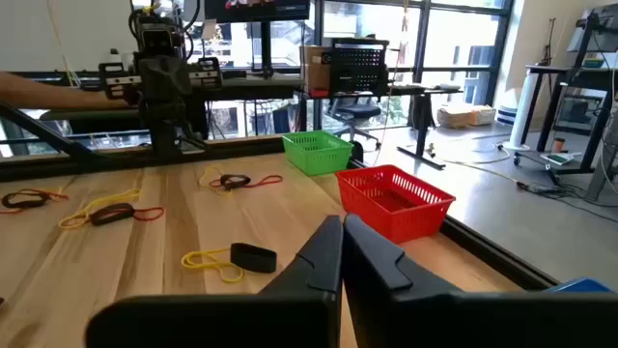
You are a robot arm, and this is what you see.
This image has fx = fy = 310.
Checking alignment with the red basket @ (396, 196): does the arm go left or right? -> right
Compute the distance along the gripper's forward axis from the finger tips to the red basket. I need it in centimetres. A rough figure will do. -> 38
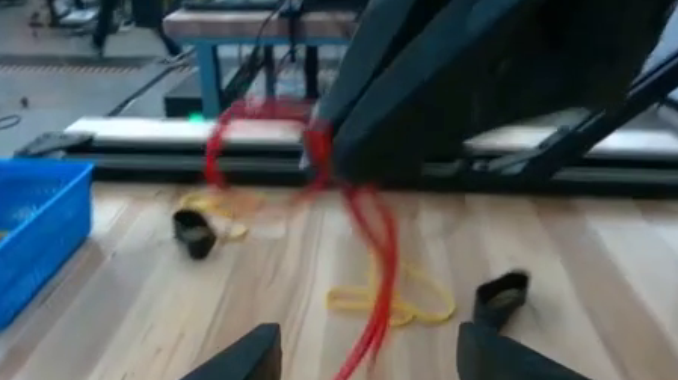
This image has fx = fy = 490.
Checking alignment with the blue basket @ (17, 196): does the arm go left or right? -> left
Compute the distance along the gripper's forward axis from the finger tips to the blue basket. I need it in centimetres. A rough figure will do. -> 31
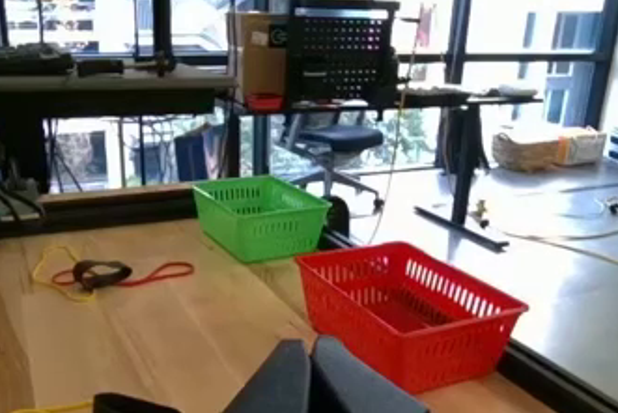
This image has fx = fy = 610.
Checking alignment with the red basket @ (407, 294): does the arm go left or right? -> right
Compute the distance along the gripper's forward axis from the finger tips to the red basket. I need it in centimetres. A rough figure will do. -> 39
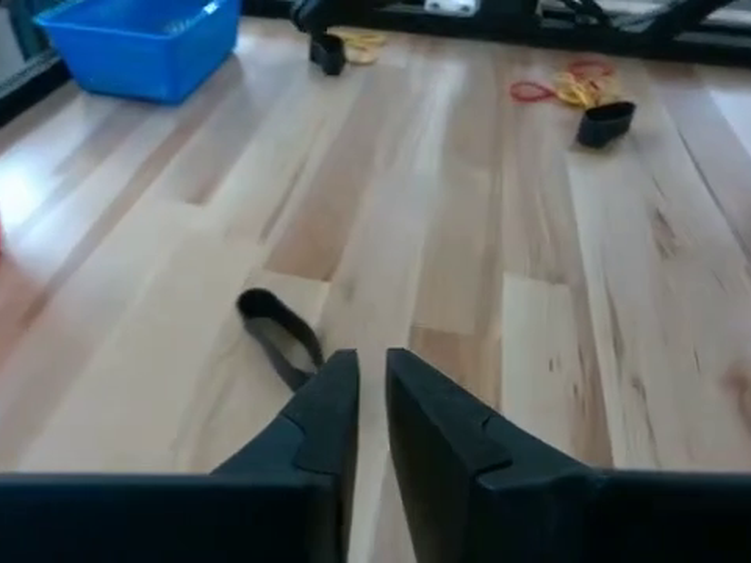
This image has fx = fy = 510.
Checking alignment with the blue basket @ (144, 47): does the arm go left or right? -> left
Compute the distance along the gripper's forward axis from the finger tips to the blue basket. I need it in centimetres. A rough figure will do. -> 30
